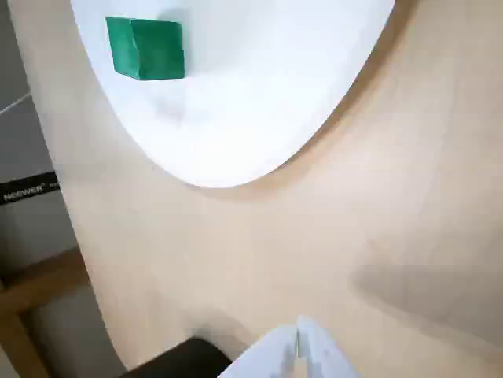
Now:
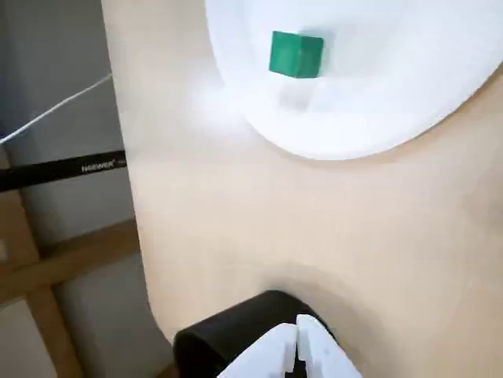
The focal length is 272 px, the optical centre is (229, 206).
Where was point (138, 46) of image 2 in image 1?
[37, 57]
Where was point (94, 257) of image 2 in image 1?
[64, 280]
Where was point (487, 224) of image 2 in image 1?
[408, 271]
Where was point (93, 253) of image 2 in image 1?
[62, 275]
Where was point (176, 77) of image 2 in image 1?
[73, 89]
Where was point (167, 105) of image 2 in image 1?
[72, 121]
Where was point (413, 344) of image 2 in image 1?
out of view
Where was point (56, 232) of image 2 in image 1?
[21, 257]
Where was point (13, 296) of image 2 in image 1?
out of view
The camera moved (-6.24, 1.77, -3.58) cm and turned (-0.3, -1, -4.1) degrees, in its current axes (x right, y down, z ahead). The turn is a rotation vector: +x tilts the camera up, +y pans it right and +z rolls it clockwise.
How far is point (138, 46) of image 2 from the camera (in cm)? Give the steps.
Same point in image 1: (37, 57)
Lens distortion: small
With the camera's turn undone = (37, 57) rotated by (0.3, 1, 4.1) degrees = (54, 44)
Disparity in x = 54 − 138 = -84 px
Pixels from centre = 54 − 229 = -175 px
Depth = (focal length × move right − pixels from centre × move ahead) / disparity = (272 × (-6.24) − (-175) × (-3.58)) / (-84) = (-1697.28 − 626.5) / (-84) = -2323.78 / (-84) = 27.7 cm
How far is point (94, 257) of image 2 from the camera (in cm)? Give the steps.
Same point in image 1: (64, 280)
Lens distortion: small
With the camera's turn undone = (64, 280) rotated by (0.3, 1, 4.1) degrees = (66, 266)
Disparity in x = 66 − 94 = -28 px
Pixels from centre = 66 − 229 = -163 px
Depth = (focal length × move right − pixels from centre × move ahead) / disparity = (272 × (-6.24) − (-163) × (-3.58)) / (-28) = (-1697.28 − 583.54) / (-28) = -2280.82 / (-28) = 81.5 cm
